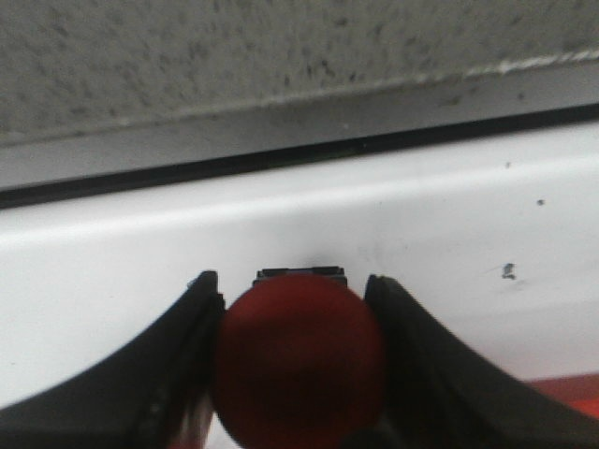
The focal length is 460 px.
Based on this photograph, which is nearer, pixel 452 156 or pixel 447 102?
pixel 447 102

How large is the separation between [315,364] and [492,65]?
0.096m

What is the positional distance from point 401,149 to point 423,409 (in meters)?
0.164

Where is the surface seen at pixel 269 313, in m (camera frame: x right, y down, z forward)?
(-0.007, 0.024, 0.098)

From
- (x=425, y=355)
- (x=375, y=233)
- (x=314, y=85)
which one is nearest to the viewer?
(x=425, y=355)

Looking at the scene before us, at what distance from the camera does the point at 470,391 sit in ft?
0.230

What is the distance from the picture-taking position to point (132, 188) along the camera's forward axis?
0.767ft

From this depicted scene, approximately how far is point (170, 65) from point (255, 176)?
0.099 m

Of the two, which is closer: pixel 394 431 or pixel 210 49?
pixel 394 431

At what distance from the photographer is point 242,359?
0.096m

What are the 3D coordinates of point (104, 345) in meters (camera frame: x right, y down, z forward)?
(-0.094, 0.068, 0.222)

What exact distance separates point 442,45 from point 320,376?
0.316ft

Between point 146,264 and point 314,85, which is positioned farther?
point 146,264

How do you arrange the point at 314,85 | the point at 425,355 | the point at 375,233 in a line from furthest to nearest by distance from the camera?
the point at 375,233
the point at 314,85
the point at 425,355

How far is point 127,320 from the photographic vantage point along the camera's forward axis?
0.223 meters

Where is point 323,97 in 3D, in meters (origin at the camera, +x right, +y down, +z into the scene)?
(0.007, -0.031, 0.135)

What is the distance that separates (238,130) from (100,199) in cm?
11.8

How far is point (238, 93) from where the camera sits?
0.135m

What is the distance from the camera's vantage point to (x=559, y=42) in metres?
0.130

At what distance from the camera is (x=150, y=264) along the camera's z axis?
227mm

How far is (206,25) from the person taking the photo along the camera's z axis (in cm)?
13.8

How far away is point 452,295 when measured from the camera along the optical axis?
0.699 ft

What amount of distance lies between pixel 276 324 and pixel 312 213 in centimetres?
13.1
